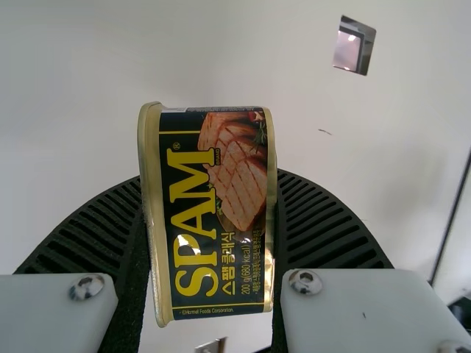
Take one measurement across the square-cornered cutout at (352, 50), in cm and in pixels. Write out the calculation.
True size ~ 5.0 cm
Edges: (348, 69), (359, 22)
Size in the image = sqrt((359 - 348)**2 + (69 - 22)**2) = 48 px
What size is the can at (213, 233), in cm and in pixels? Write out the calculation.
True size ~ 8.0 cm
Edges: (203, 108), (220, 315)
Size in the image = sqrt((220 - 203)**2 + (315 - 108)**2) = 208 px
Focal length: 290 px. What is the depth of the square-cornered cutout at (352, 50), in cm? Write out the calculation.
Distance from the camera = focal length * true size / size in the image = 290 * 5.0 / 48 = 30.2 cm
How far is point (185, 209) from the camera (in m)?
0.102
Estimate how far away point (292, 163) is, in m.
0.310
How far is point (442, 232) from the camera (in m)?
0.584
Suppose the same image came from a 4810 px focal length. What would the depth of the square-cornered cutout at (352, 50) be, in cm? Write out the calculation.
Distance from the camera = focal length * true size / size in the image = 4810 * 5.0 / 48 = 501.0 cm
